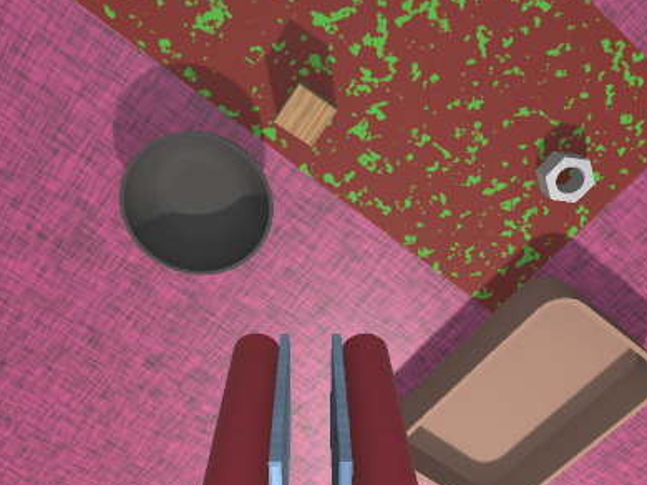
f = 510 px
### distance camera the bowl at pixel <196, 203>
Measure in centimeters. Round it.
38

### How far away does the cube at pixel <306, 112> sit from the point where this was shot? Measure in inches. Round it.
13

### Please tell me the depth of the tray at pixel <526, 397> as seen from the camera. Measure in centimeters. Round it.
47

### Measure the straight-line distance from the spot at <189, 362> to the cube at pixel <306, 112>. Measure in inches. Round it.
10

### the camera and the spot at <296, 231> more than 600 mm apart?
No.

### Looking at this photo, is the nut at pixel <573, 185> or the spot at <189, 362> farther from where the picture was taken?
spot at <189, 362>

